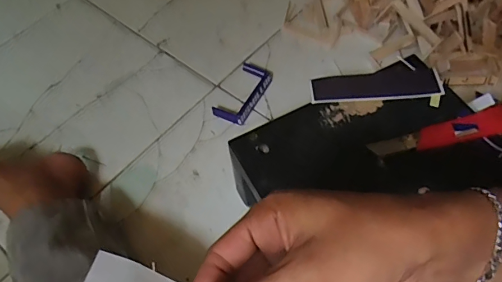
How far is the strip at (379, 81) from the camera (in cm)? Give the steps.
Edge pixels: (310, 84), (437, 74)
Actual span ≈ 16.4 cm
Span in the image = sqrt((437 - 310)^2 + (84 - 74)^2) = 127 px
Focal length ≈ 430 px
Depth = focal length * actual span / span in the image = 430 * 16.4 / 127 = 55.5 cm
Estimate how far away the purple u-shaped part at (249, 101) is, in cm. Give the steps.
Edge pixels: (260, 66), (225, 119)
Actual span ≈ 10.6 cm
Span in the image = sqrt((260 - 225)^2 + (119 - 66)^2) = 64 px
Depth = focal length * actual span / span in the image = 430 * 10.6 / 64 = 71.2 cm
